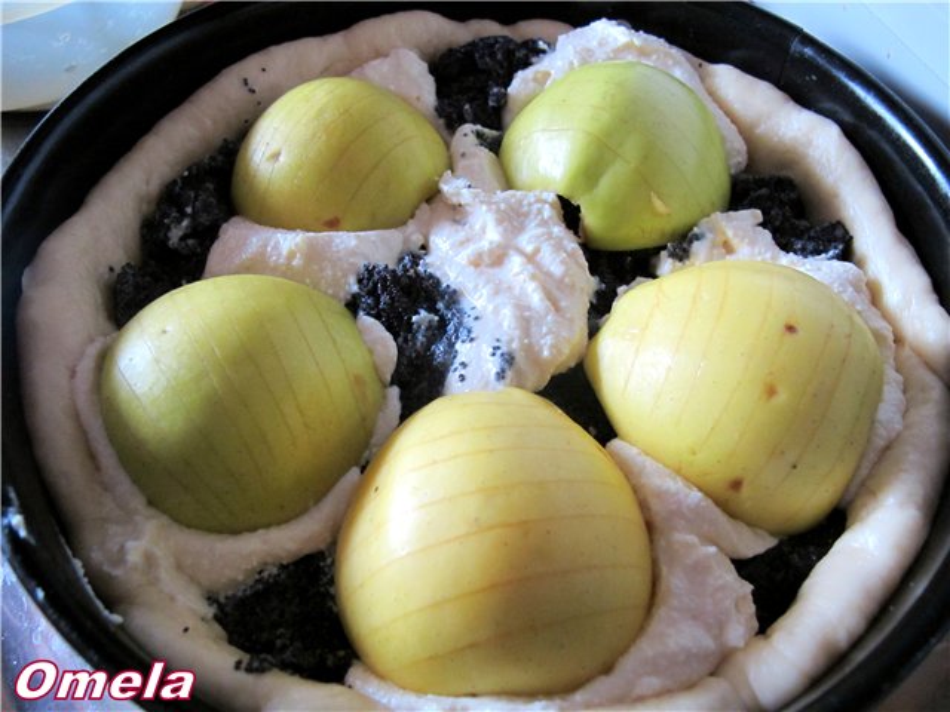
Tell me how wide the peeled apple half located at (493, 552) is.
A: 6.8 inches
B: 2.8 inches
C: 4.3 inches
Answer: B
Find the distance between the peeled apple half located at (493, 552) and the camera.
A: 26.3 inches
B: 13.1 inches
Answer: B
